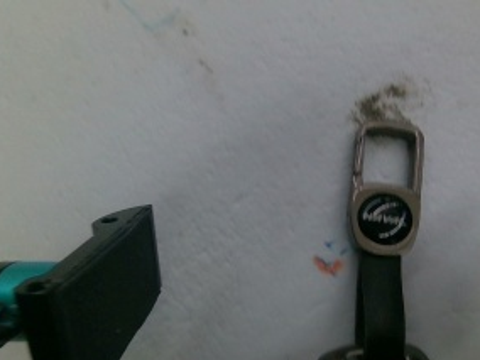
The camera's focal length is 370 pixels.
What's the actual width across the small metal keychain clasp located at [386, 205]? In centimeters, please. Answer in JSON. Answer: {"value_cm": 2.3}
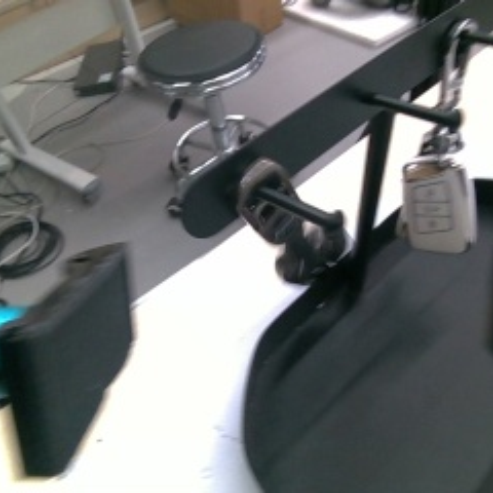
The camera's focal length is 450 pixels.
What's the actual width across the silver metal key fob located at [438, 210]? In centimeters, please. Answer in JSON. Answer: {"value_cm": 3.9}
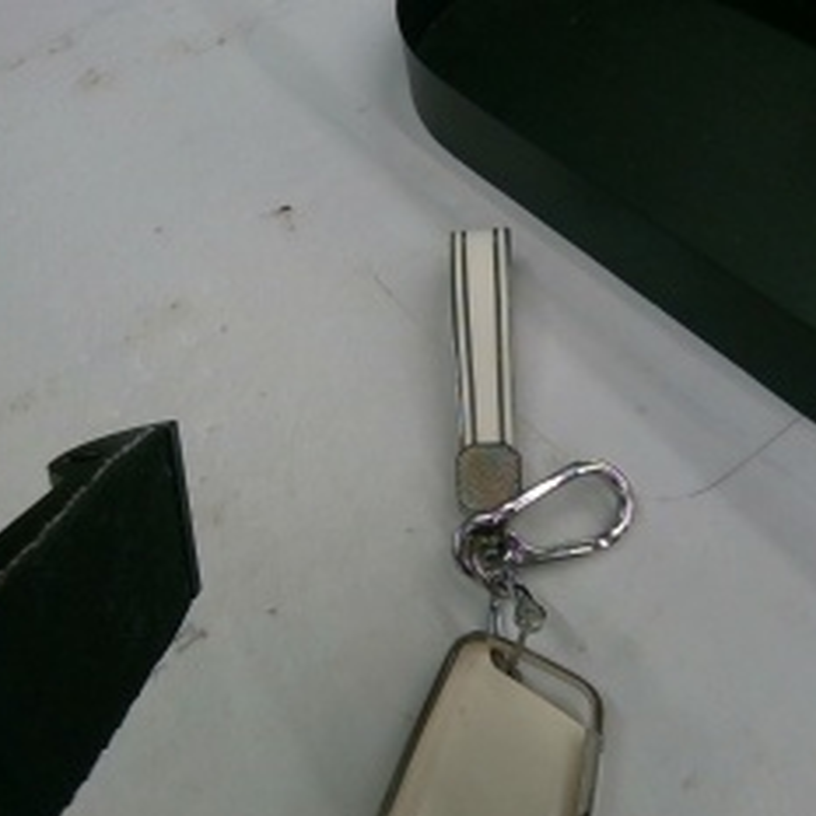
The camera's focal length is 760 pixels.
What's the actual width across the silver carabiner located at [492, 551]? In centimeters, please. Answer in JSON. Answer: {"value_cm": 1.9}
